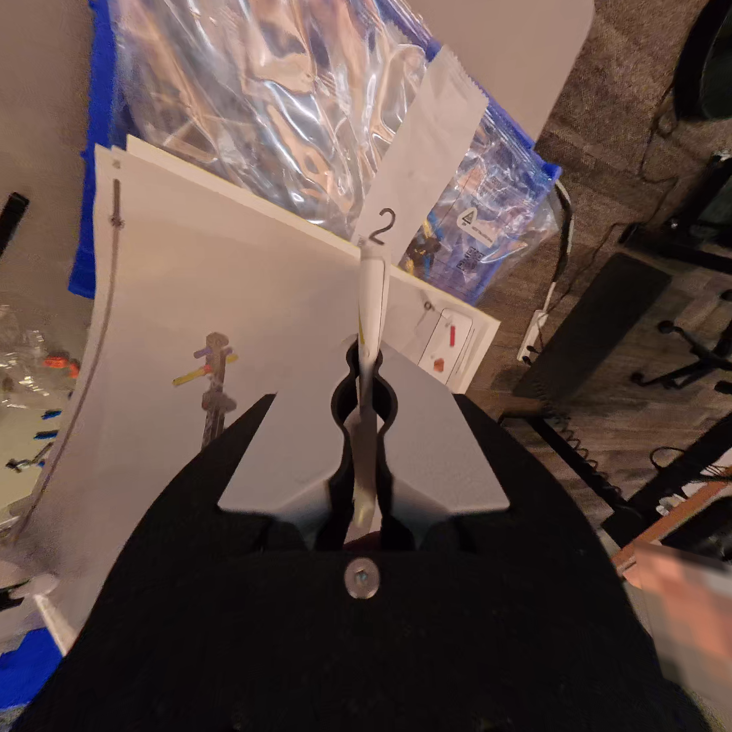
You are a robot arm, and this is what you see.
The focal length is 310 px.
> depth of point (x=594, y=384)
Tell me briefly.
Around 1.8 meters.
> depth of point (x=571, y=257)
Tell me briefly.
Around 1.3 meters.
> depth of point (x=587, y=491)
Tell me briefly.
Around 2.8 meters.
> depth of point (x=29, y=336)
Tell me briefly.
Around 0.3 meters.
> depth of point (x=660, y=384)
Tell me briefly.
Around 2.1 meters.
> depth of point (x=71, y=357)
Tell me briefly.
Around 0.3 meters.
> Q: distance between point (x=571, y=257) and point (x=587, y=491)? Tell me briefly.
Around 2.6 meters, point to point.
